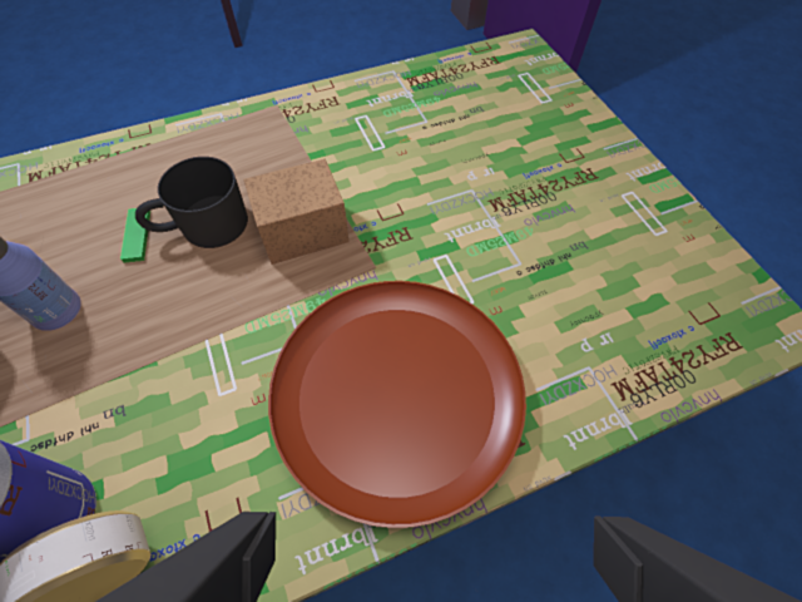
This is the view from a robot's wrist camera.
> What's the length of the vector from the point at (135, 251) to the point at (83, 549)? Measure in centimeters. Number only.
30.0
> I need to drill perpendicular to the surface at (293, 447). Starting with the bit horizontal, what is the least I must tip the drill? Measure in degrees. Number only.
61
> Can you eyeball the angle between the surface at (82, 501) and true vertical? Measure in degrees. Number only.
0
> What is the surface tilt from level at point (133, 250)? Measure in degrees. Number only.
1
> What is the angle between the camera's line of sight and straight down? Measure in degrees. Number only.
31
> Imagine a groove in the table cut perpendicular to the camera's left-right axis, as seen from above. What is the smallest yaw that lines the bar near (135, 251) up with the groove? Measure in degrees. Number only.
10
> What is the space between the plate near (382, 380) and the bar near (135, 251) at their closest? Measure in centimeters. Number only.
19.2
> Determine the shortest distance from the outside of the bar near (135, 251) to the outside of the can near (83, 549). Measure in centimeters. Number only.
26.0
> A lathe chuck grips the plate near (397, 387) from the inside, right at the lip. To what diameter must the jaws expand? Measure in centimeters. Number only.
21.7
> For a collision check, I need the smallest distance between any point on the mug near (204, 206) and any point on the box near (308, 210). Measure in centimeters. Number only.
0.9
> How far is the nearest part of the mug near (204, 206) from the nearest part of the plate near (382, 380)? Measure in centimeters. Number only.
13.4
